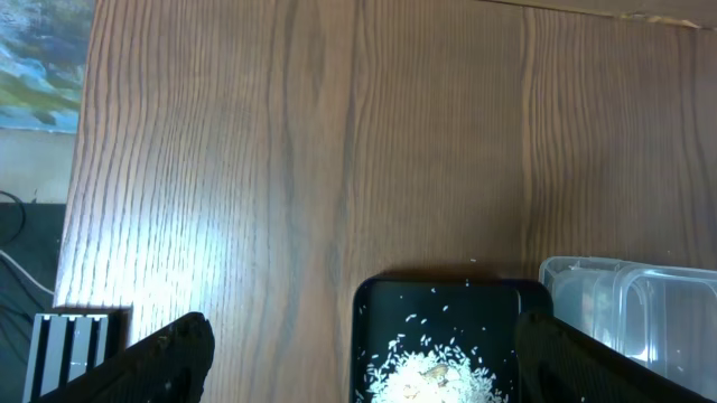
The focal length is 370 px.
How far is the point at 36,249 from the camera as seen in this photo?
1.073m

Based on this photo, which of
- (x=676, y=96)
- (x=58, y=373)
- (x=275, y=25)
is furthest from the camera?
(x=676, y=96)

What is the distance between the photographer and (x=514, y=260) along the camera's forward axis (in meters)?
0.383

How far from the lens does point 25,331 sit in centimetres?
104.5

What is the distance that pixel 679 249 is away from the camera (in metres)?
0.408

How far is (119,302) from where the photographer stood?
333mm

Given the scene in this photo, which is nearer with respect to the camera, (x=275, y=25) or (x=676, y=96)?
(x=275, y=25)

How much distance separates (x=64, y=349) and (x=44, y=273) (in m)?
1.026

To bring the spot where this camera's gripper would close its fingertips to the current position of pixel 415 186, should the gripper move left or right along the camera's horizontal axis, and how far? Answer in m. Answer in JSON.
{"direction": "right", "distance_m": 0.057}

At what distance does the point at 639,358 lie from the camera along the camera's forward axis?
384 mm

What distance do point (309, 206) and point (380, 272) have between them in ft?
0.317

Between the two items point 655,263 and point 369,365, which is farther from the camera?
point 655,263

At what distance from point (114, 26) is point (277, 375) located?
0.379 m

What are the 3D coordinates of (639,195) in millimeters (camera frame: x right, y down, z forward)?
(315, -8, 409)

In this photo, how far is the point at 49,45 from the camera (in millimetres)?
597

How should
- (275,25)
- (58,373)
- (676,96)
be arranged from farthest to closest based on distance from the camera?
(676,96) > (275,25) > (58,373)

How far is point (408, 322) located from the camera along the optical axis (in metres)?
0.360

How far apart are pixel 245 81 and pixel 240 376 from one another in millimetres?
288

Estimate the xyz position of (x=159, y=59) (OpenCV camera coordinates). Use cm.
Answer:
(-20.2, -14.3, 36.1)

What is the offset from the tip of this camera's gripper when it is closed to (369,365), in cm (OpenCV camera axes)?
(0.9, 12.4, 25.7)

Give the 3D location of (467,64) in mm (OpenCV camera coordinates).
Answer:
(117, -152, 399)

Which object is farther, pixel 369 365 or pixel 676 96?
pixel 676 96

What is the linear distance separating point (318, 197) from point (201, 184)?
0.115 m

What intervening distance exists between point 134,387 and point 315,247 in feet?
0.961

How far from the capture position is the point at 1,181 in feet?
3.553

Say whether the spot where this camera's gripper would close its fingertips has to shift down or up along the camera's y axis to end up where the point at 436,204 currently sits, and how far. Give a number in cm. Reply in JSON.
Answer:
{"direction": "up", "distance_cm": 3.2}

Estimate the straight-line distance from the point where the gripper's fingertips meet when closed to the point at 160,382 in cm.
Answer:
4.6
